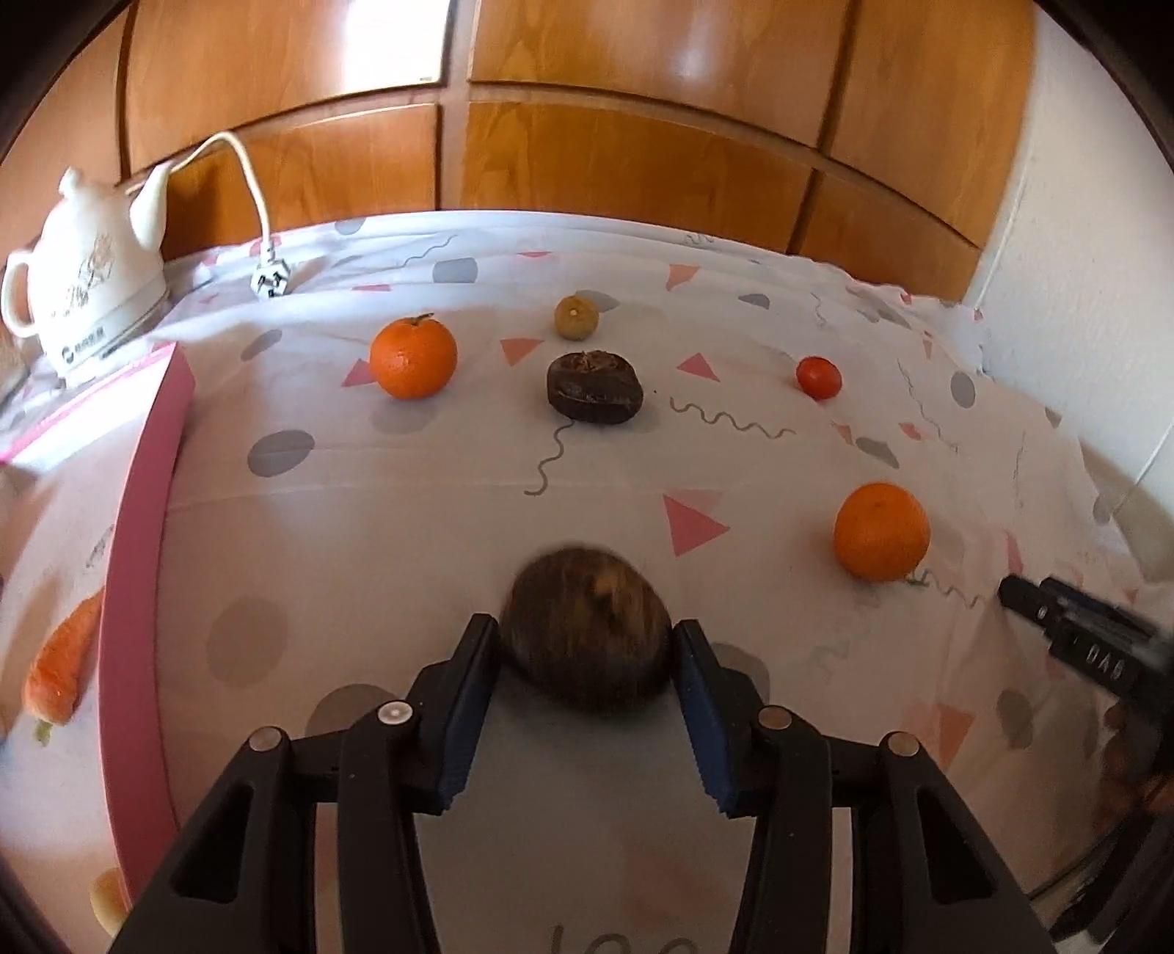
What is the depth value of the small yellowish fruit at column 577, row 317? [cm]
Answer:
about 23.5 cm
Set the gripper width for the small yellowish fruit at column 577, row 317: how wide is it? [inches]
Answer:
about 1.0 in
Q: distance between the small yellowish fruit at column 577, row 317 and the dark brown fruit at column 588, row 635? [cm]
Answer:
about 19.2 cm
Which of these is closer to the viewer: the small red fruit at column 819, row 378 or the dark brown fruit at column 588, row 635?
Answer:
the dark brown fruit
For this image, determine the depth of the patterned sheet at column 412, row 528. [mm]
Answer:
about 143 mm
